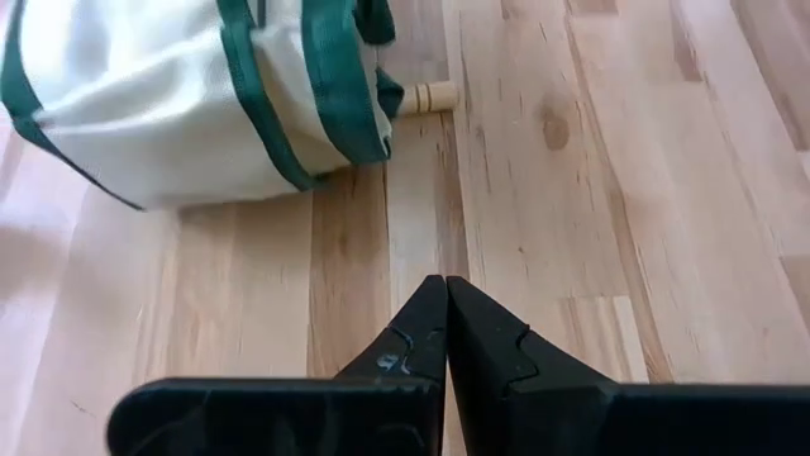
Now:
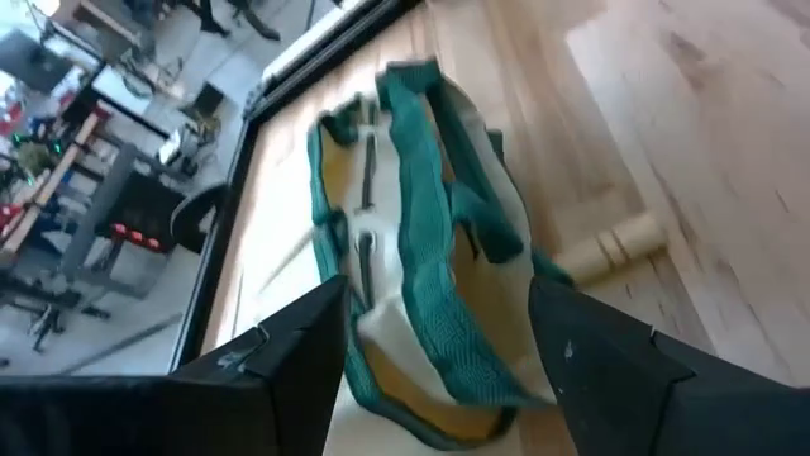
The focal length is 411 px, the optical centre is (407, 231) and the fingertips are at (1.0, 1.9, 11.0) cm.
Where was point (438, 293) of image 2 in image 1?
[338, 33]
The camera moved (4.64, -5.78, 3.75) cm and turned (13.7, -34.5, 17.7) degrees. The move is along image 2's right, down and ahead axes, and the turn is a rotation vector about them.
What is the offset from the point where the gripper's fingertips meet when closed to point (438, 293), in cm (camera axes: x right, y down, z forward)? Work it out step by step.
Same point in image 1: (338, 33)
Lens distortion: small
Corrected for the turn = (338, 33) rotated by (-13.7, 34.5, -17.7) degrees = (547, 129)
Disparity in y = 129 - 293 = -164 px
Pixels from centre = 129 - 231 = -102 px
Depth = (focal length * move down - pixels from centre * move ahead) / disparity = (411 * (-5.78) - (-102) * 3.75) / (-164) = (-2375.58 - (-382.5)) / (-164) = -1993.08 / (-164) = 12.2 cm
Right of the camera = (x - centre x) * depth / focal length = (438 - 407) * 12.2 / 411 = 0.9 cm
Down from the camera = (y - centre y) * depth / focal length = (293 - 231) * 12.2 / 411 = 1.8 cm
Offset = (right, down, depth) - fingertips = (0.9, 1.8, 12.2) - (1.0, 1.9, 11.0) = (-0.1, -0.1, 1.2) cm
Would the fingertips close on that exact spot? maybe
